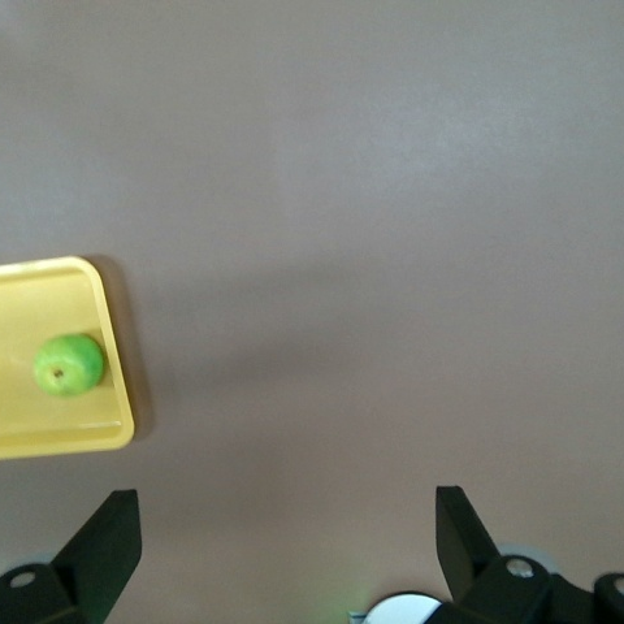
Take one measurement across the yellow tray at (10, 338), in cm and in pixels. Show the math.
Real span ≈ 27.1 cm
Edges: (4, 265), (21, 457)
Span in pixels = √((21 − 4)² + (457 − 265)²) = 193 px
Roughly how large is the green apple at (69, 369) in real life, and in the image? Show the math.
Real span ≈ 7.8 cm
Edges: (69, 334), (69, 395)
Span in pixels = 395 − 334 = 61 px
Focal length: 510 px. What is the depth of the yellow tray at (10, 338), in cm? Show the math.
Depth = focal length × real span ÷ span in pixels = 510 × 27.1 ÷ 193 = 71.6 cm
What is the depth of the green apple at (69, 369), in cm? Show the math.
Depth = focal length × real span ÷ span in pixels = 510 × 7.8 ÷ 61 = 65.2 cm
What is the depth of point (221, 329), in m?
0.666
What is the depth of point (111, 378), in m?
0.692
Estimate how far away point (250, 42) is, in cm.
58.0
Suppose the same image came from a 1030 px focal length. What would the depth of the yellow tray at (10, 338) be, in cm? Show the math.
Depth = focal length × real span ÷ span in pixels = 1030 × 27.1 ÷ 193 = 144.6 cm
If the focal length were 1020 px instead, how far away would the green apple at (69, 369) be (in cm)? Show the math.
Depth = focal length × real span ÷ span in pixels = 1020 × 7.8 ÷ 61 = 130.4 cm
